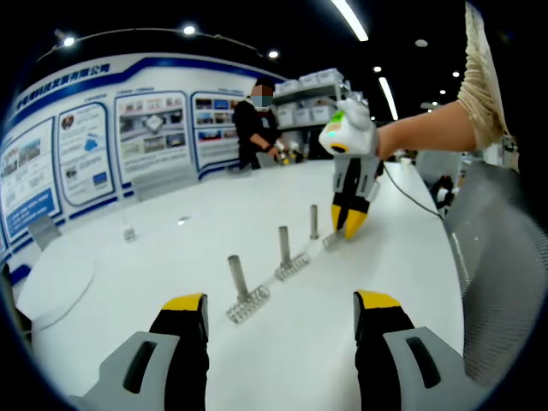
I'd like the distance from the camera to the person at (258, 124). Somewhere near 147.8 centimetres.
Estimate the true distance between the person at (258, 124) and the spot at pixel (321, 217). 136.2 centimetres or so.
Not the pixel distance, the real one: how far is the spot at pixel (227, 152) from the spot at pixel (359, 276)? Around 249.5 centimetres.
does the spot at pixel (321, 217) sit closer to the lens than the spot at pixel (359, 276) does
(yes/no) No
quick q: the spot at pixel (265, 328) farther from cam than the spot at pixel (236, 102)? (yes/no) No
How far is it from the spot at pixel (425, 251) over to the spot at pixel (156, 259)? Roughly 45.7 centimetres in a straight line.
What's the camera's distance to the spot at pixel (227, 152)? About 239.0 centimetres.
